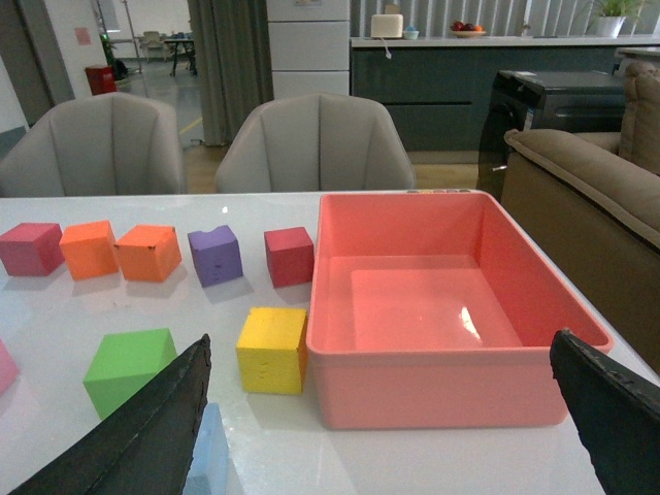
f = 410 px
Which one's nearer, the surface at (x=394, y=371) or the surface at (x=387, y=145)?

The surface at (x=394, y=371), I think.

Which one's nearer, the surface at (x=305, y=424) or the surface at (x=407, y=314)?

The surface at (x=305, y=424), I think.

Which one's nearer, the surface at (x=440, y=262) or the surface at (x=161, y=422)?

The surface at (x=161, y=422), I think.

